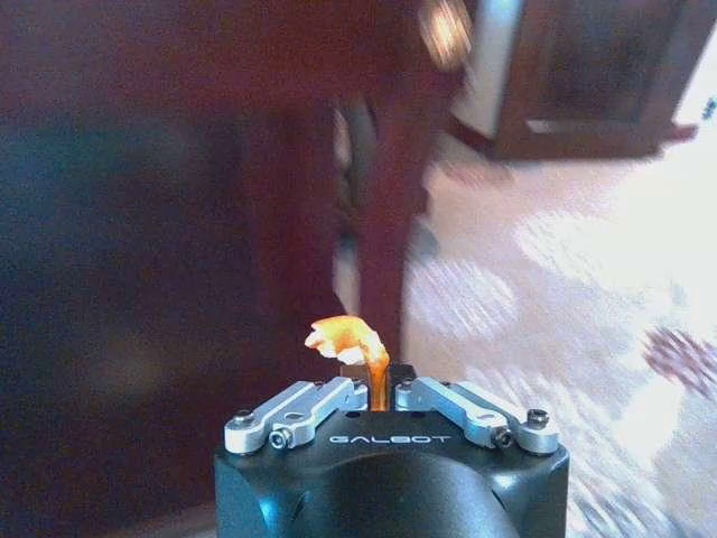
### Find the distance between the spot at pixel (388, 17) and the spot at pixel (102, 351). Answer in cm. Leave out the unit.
65.9

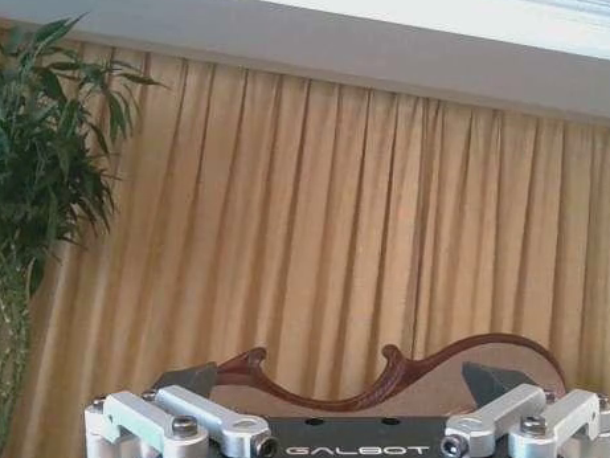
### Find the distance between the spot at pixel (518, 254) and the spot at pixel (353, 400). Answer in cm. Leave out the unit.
134.8

